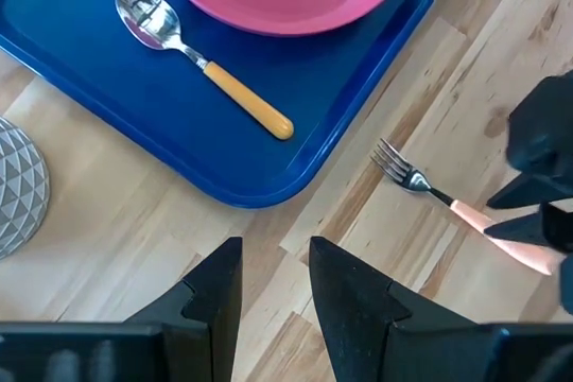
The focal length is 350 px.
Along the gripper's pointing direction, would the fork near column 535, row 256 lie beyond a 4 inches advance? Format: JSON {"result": true}
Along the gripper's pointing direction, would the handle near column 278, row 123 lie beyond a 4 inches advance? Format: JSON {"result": true}
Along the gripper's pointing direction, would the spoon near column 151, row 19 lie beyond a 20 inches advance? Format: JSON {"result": false}
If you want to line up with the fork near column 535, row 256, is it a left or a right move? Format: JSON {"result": "right"}
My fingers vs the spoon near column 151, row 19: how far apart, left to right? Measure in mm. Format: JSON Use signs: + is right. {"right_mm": -96}
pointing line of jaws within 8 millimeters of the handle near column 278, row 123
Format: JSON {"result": false}
